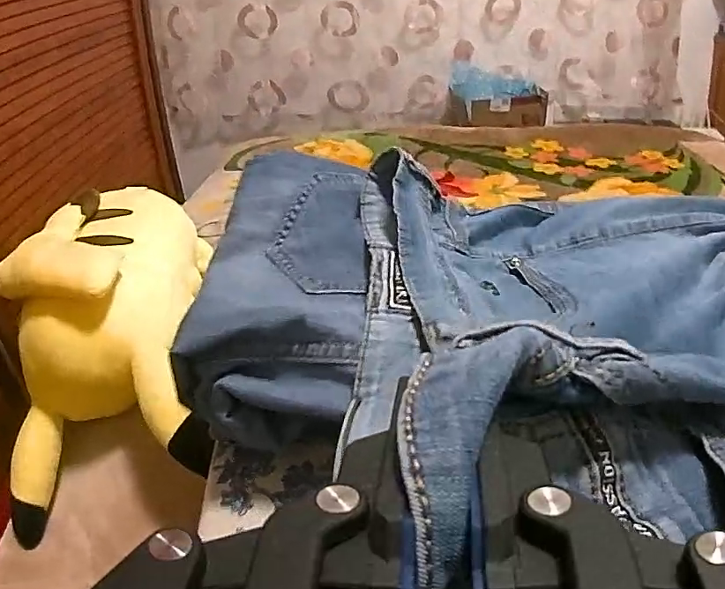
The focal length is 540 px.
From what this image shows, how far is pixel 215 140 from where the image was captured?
6.909 ft

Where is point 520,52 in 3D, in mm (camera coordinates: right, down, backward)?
(585, -926, -1873)

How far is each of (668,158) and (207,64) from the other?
1.67 metres

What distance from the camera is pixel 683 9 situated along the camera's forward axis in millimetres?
1713

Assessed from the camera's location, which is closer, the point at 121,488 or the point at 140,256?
the point at 121,488

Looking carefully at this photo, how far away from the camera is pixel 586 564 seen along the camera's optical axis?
62 mm

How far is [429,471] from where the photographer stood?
92mm

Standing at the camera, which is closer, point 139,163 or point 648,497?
point 648,497

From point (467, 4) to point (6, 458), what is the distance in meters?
1.95

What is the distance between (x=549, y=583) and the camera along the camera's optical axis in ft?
0.21

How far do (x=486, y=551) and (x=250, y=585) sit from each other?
34mm

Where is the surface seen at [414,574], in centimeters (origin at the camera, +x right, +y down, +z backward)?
(0.6, 4.2, -7.3)

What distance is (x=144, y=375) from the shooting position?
1.620 feet

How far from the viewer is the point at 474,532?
7.7cm

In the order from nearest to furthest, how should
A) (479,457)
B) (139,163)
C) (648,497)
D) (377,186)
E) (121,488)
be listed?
(479,457)
(648,497)
(377,186)
(121,488)
(139,163)

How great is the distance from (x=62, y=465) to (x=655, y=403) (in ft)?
2.01

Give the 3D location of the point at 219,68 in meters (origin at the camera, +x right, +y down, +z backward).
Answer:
(-0.578, -0.857, -1.937)

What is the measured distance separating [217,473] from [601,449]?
0.21 metres

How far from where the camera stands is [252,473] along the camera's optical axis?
0.892 feet

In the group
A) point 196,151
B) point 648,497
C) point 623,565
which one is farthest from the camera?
point 196,151

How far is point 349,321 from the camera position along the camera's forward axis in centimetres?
26.9

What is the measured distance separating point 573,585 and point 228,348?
0.716 ft

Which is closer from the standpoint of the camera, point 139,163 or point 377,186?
point 377,186
